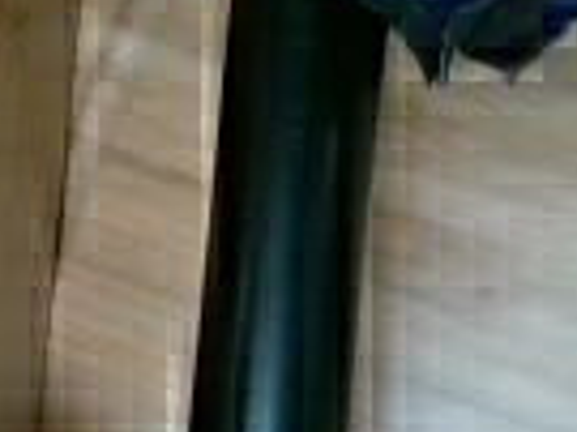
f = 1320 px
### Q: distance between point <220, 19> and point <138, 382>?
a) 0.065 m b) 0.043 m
a

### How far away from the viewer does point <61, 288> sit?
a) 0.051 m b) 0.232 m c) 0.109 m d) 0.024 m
b

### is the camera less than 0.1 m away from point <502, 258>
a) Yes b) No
b

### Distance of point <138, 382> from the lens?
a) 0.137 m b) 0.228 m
b

